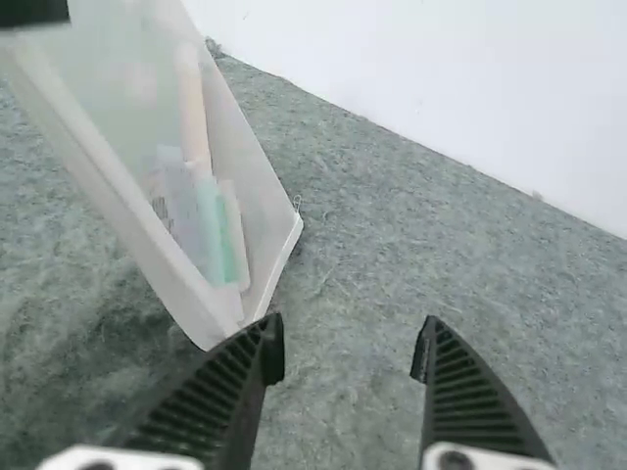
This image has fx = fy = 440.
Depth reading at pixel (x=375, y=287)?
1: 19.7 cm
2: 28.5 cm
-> 2
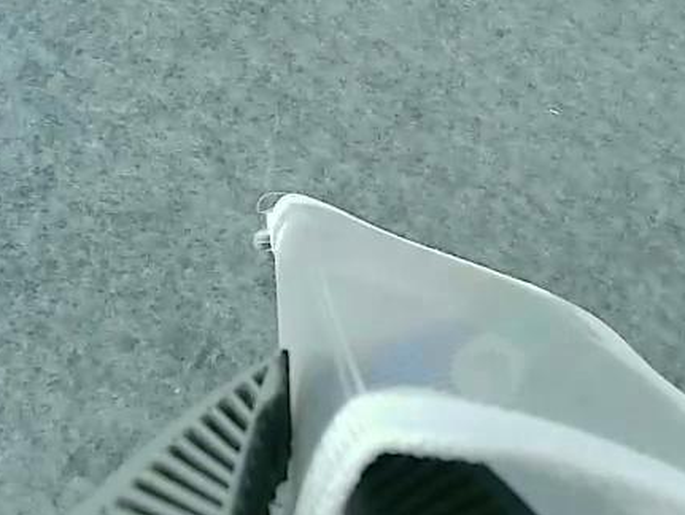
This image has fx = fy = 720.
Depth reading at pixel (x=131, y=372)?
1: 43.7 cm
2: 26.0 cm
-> 2
